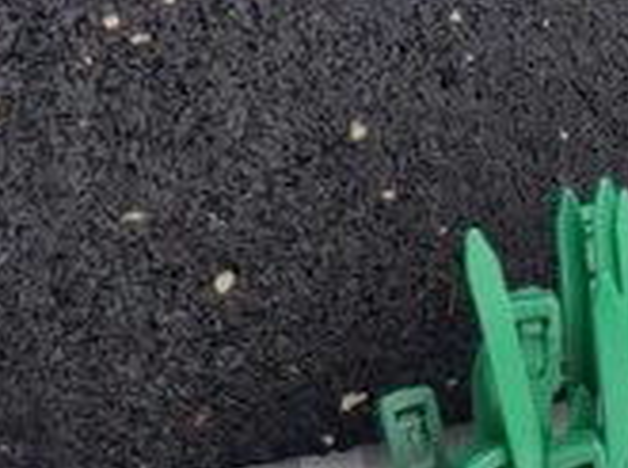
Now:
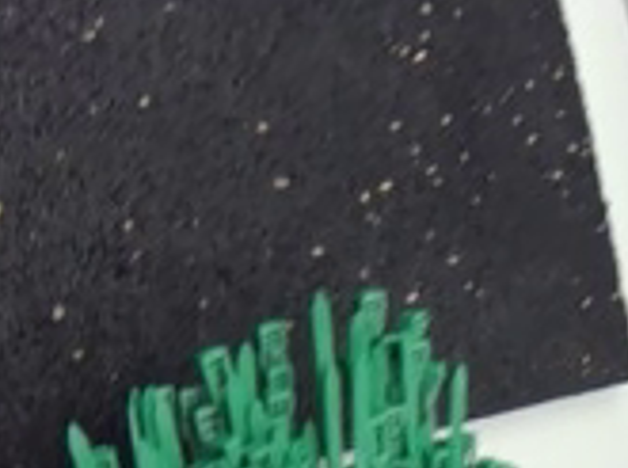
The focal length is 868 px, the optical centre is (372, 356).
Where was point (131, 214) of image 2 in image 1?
[458, 2]
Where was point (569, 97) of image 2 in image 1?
out of view
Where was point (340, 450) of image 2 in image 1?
out of view
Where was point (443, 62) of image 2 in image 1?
out of view
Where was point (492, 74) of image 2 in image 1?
out of view
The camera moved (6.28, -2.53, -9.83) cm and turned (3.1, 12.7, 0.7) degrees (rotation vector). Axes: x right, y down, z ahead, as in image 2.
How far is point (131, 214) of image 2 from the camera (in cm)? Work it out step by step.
Same point in image 1: (458, 2)
Lens distortion: too large to triangulate
Estimated depth: about 30.6 cm
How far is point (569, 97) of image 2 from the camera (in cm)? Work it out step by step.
Same point in image 1: out of view, so can't triangulate
Estimated depth: about 44.6 cm
